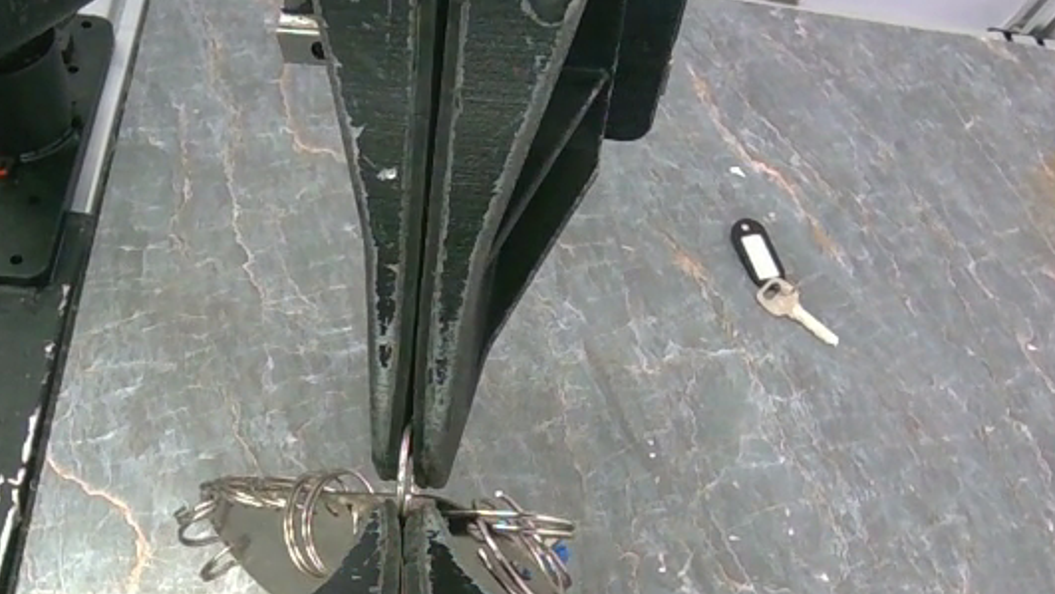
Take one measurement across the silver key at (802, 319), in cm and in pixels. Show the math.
Actual size ≈ 4.9 cm
Edge pixels: (765, 283), (826, 343)
Size in the image = √((826 − 765)² + (343 − 283)²) = 86 px
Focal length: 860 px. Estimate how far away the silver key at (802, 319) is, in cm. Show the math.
Depth = focal length × actual size ÷ size in the image = 860 × 4.9 ÷ 86 = 49.0 cm
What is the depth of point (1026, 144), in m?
0.614
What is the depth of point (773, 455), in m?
0.446
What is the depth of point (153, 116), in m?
0.494
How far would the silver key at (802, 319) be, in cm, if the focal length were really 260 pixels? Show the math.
Depth = focal length × actual size ÷ size in the image = 260 × 4.9 ÷ 86 = 14.8 cm
